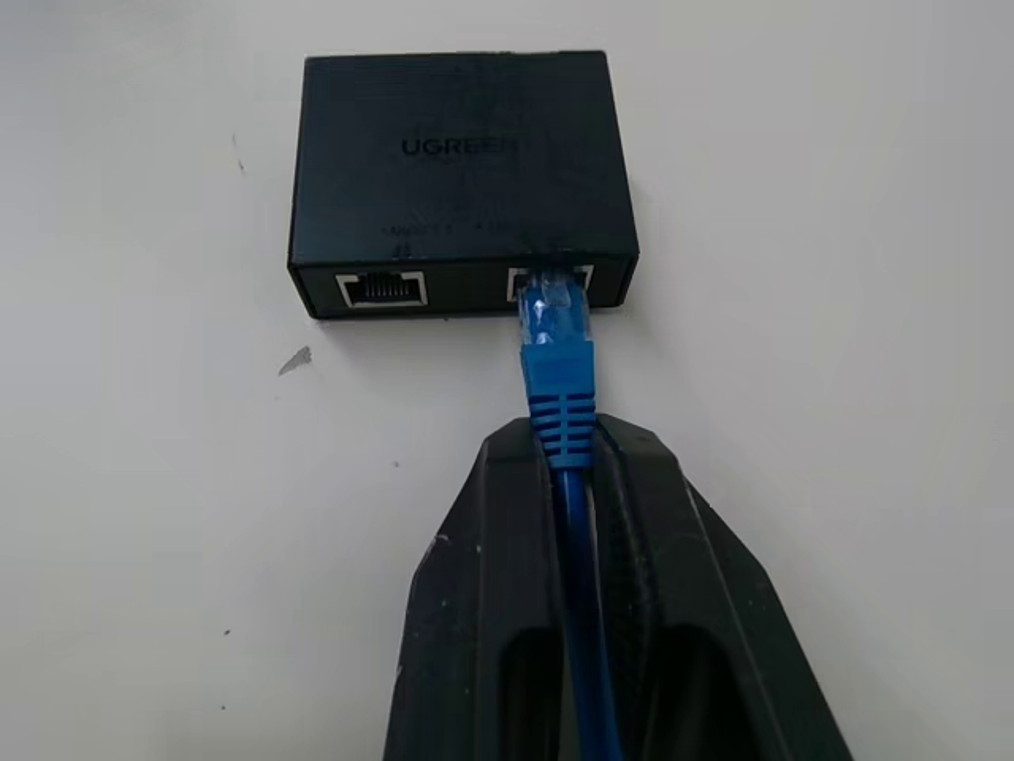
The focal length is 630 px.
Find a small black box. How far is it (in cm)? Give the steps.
Position in the image: (455, 173)
Edges: (295, 188), (626, 177)
Size in pixels = √((626 - 295)² + (188 - 177)²) = 331 px
True size ≈ 5.6 cm
Depth = focal length × true size / size in pixels = 630 × 5.6 / 331 = 10.7 cm
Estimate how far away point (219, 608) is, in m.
0.099
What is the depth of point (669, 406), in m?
0.114
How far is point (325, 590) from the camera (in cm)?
10.1
